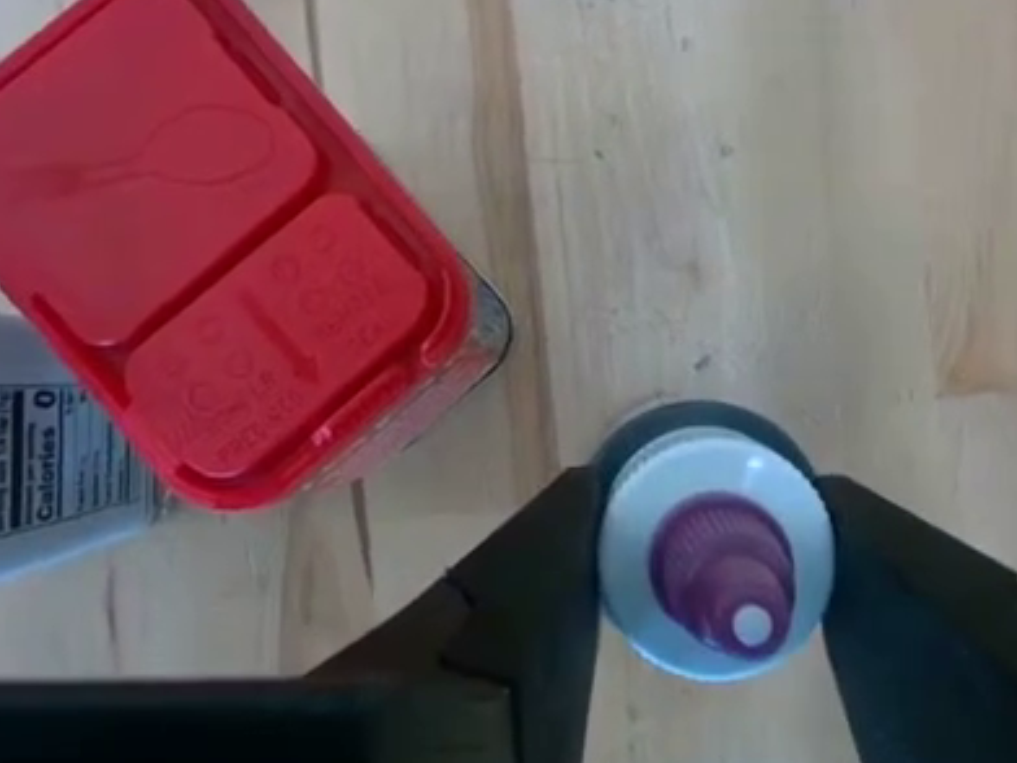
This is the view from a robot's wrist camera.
Q: Before I go further, how long is the cap at [188, 221]? Report lengths in centimetres. A rough figure will do.
A: 7
Q: Determine the physical width of the cap at [188, 221]. Report lengths in centimetres. A rough figure will do.
A: 5
Q: Range to the cap at [188, 221]? Report lengths in centimetres. A rough figure will do.
A: 10
